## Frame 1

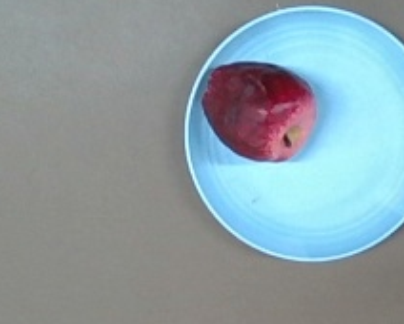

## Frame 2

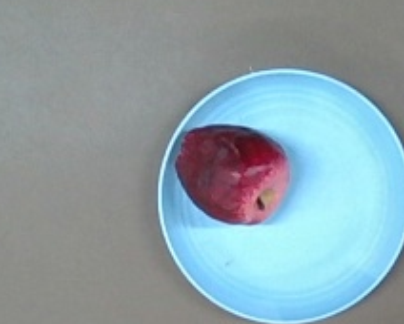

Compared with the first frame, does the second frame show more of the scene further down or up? Up.
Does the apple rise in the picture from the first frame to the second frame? No.
